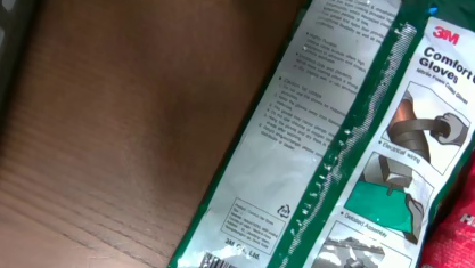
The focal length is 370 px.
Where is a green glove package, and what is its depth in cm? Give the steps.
Position in the image: (407, 46)
Opposite edges: (245, 122), (432, 217)
Span in pixels = √((432 - 245)² + (217 - 122)²) = 210 px
True span ≈ 12.8 cm
Distance from the camera = focal length × true span / span in pixels = 370 × 12.8 / 210 = 22.6 cm
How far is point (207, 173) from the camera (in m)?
0.23
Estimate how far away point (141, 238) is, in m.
0.23
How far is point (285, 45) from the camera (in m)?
0.23
